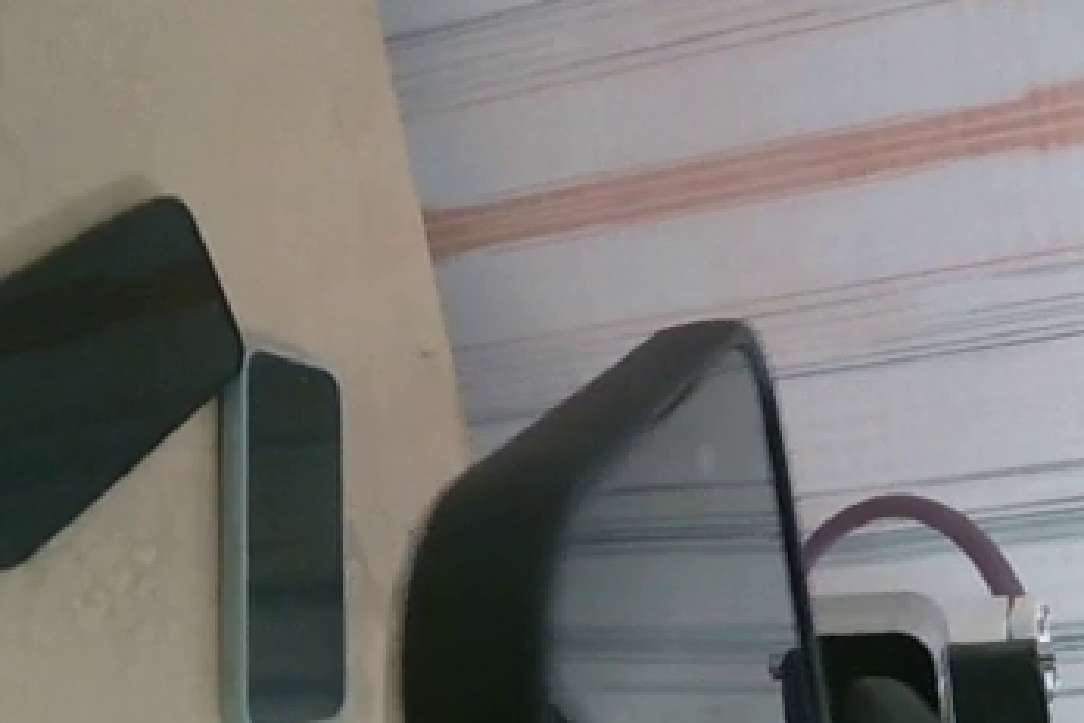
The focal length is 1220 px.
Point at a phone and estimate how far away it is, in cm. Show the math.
Location: (20, 400)
Opposite edges: (12, 276), (122, 475)
Apparent size = sqrt((122 - 12)^2 + (475 - 276)^2) = 227 px
Actual size: about 7.4 cm
Depth = focal length * actual size / apparent size = 1220 * 7.4 / 227 = 39.8 cm
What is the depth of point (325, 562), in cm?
50.8
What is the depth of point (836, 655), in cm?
20.7
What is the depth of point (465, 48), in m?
0.721
